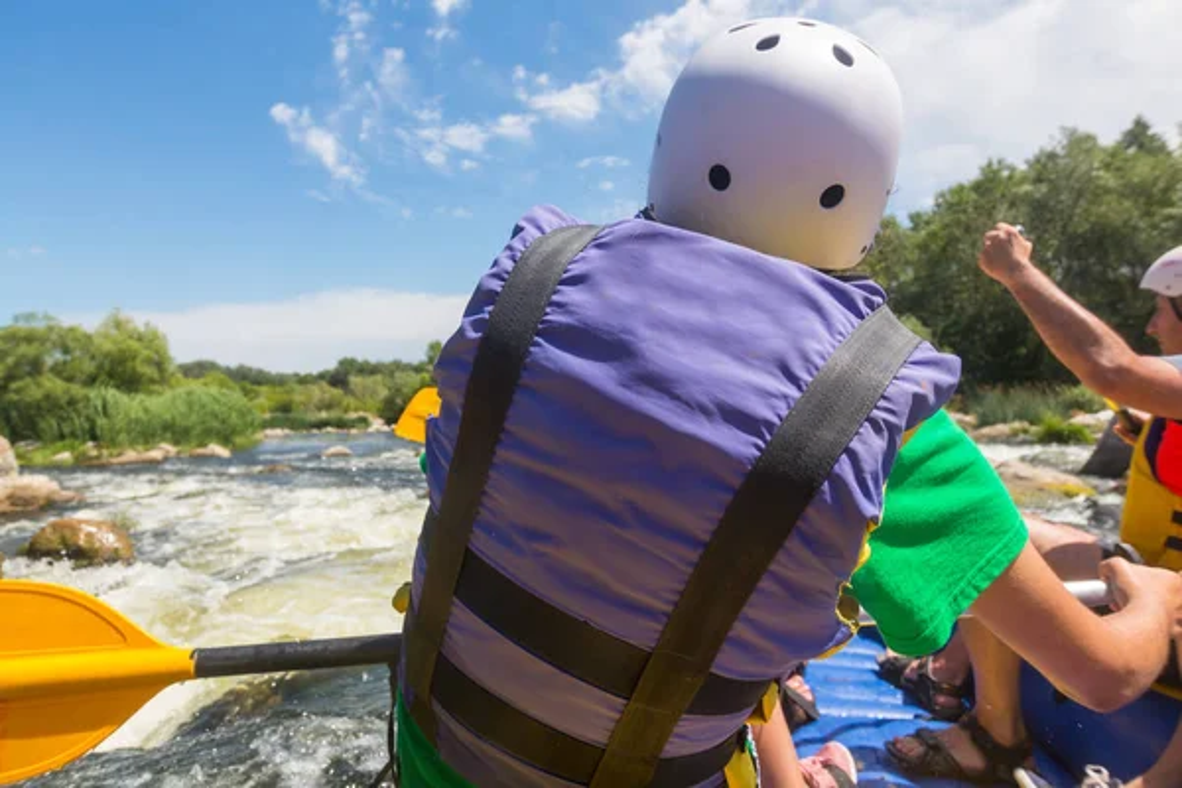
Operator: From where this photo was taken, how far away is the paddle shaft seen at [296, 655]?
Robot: ~99.9 cm
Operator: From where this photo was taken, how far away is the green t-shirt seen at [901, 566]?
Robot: ~62.5 cm
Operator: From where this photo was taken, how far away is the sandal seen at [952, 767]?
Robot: ~134.7 cm
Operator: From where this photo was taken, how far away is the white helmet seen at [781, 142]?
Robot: ~69.3 cm
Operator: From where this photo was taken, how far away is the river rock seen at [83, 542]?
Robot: ~461.6 cm
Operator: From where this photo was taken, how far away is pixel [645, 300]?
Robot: ~57.8 cm
